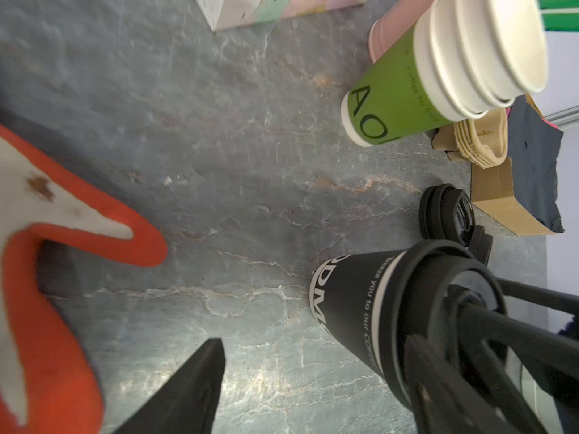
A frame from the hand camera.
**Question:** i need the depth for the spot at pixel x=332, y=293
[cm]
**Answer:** 17cm.

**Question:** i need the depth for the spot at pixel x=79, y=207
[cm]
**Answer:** 13cm.

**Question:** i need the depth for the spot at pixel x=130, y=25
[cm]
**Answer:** 17cm.

